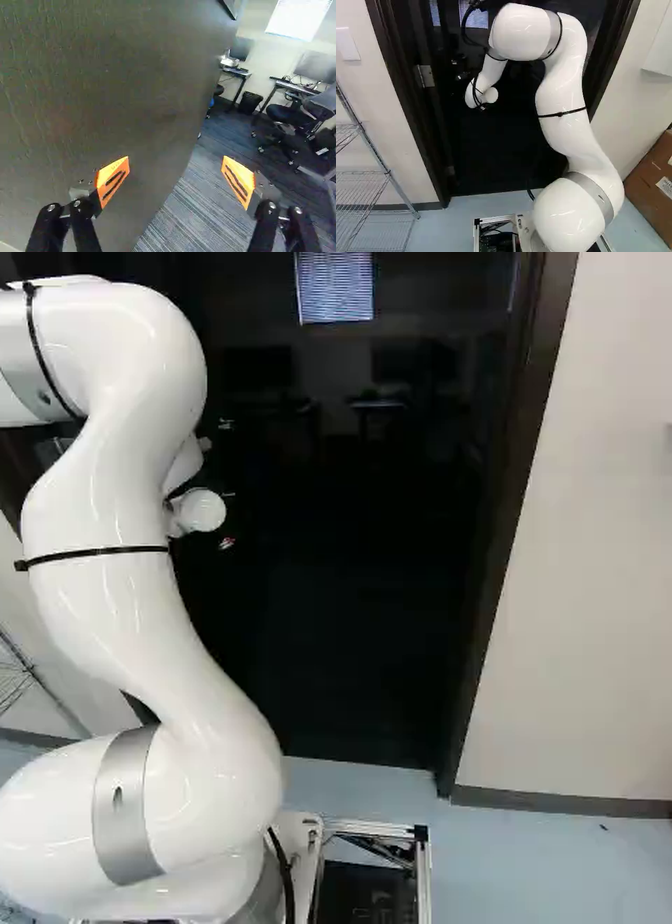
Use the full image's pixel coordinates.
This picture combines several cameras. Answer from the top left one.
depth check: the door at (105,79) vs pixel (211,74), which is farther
Pixel (211,74).
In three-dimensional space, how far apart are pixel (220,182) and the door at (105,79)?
~1294 mm.
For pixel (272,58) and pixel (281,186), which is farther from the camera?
Pixel (272,58).
